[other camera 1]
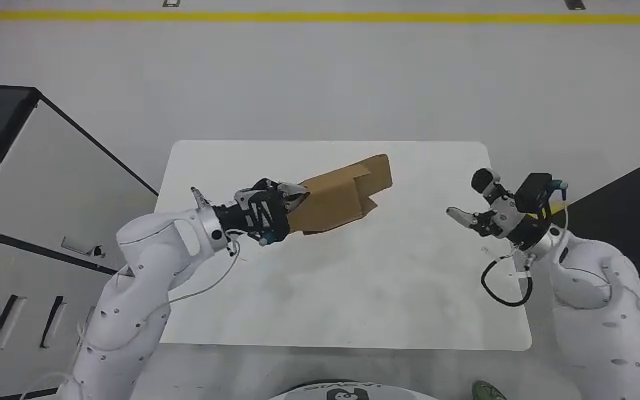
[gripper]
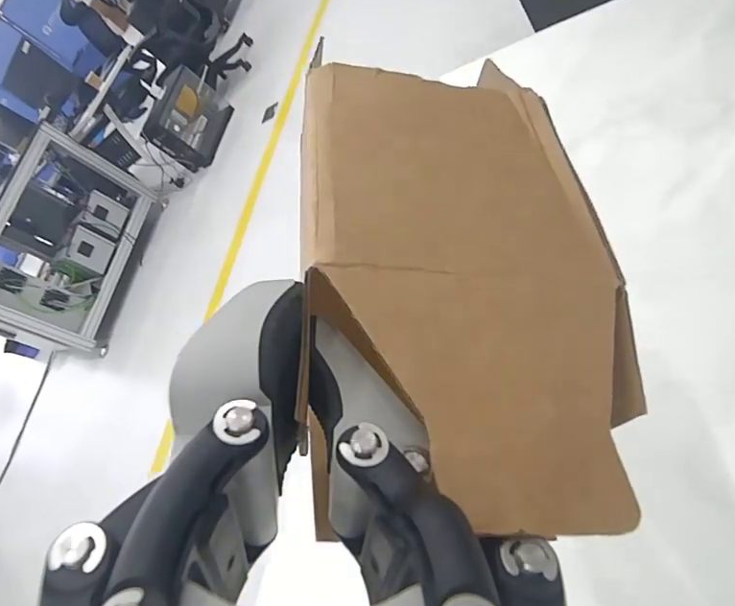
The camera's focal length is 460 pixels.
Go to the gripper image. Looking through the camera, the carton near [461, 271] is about 12 cm away.
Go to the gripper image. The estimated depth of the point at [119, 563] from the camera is 6 cm.
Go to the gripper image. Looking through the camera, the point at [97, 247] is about 271 cm away.
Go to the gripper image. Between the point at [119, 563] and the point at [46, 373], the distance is 412 cm.
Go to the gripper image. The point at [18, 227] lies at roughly 282 cm from the camera.
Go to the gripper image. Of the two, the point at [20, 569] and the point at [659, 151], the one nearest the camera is the point at [659, 151].
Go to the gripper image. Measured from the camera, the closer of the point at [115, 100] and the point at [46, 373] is the point at [115, 100].
